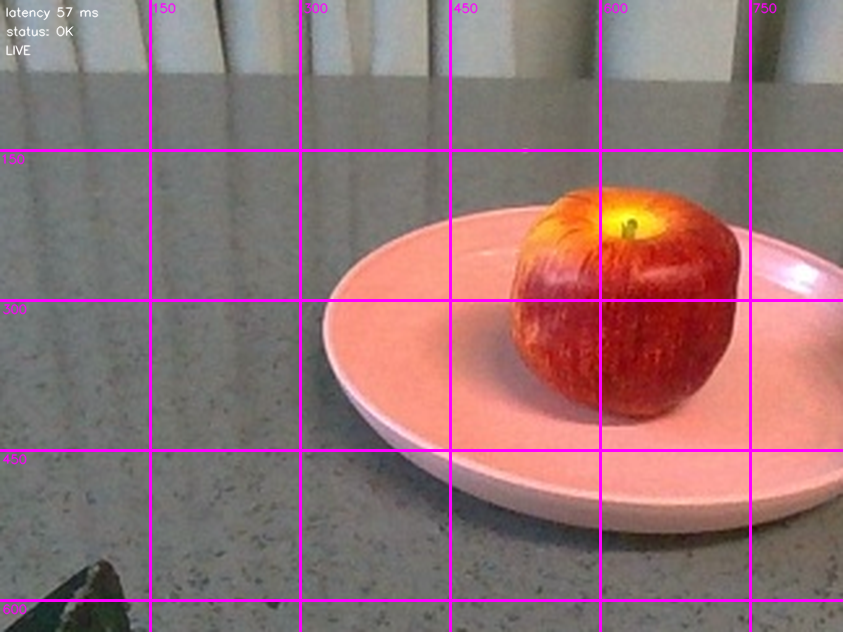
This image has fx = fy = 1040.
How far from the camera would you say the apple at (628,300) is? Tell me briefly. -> Estimated at 297 mm.
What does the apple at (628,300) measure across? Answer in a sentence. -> I'd say 66 mm.
